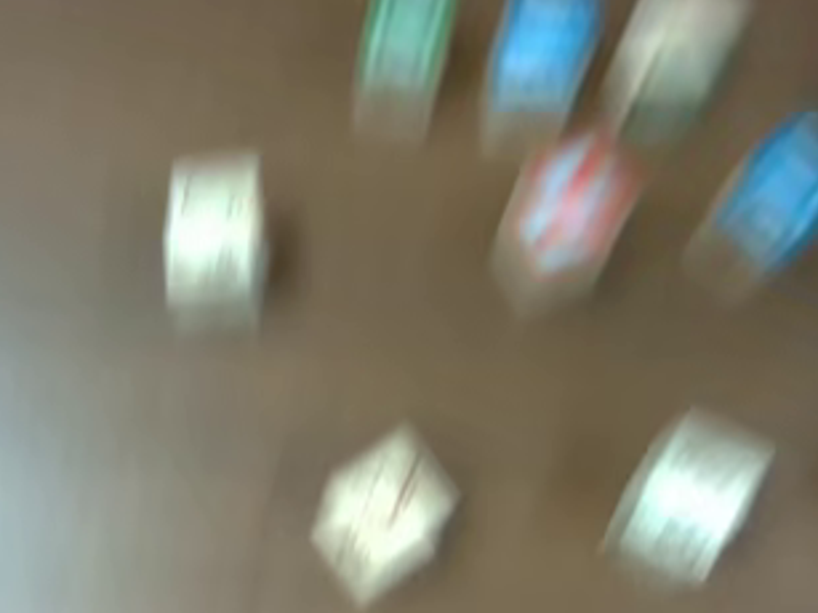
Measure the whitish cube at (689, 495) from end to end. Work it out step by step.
Actual span ≈ 5.8 cm
Edges: (653, 566), (728, 422)
Span in the image = sqrt((728 - 653)^2 + (566 - 422)^2) = 162 px
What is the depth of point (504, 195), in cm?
32.7
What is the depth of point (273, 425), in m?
0.306
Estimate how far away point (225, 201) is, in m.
0.298
